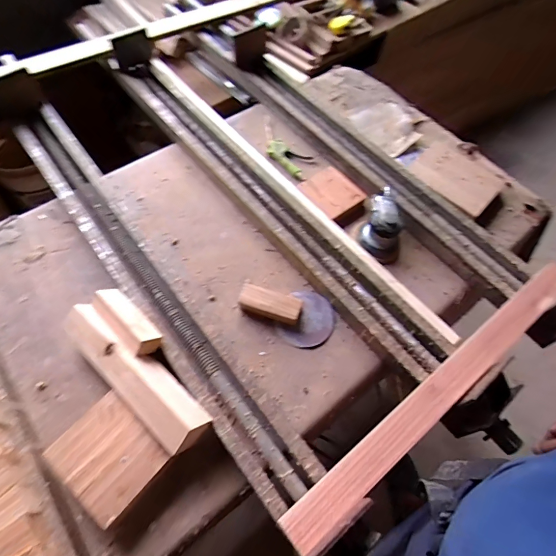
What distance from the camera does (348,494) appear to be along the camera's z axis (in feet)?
1.790

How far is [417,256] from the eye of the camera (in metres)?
0.887

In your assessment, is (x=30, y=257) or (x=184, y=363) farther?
(x=30, y=257)

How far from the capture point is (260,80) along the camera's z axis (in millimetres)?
1152

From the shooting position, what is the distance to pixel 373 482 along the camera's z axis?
55.5 centimetres

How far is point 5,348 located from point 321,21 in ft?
5.357

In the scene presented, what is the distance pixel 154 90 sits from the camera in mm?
1099

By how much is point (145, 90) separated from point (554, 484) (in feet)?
3.980

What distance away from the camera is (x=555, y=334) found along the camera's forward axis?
0.762 metres

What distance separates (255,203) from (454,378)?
0.537m

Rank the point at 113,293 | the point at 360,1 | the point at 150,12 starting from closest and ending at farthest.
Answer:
the point at 113,293 → the point at 150,12 → the point at 360,1

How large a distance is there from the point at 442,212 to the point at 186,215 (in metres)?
0.610

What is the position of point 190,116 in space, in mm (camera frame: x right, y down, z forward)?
(-241, -447, 1048)

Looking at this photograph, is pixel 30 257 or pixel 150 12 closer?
pixel 30 257

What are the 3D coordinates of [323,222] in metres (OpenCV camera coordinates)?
(0.102, -0.124, 0.849)

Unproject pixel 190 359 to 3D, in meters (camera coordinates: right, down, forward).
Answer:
(-0.158, 0.147, 0.687)

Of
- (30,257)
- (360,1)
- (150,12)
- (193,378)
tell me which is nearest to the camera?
(193,378)

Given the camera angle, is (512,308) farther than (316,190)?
No

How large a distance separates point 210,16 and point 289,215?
3.499ft

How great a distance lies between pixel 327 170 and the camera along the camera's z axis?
97.1cm

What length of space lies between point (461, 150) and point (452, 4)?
1460 mm

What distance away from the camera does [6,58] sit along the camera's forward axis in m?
1.155

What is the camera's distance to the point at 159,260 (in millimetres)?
782
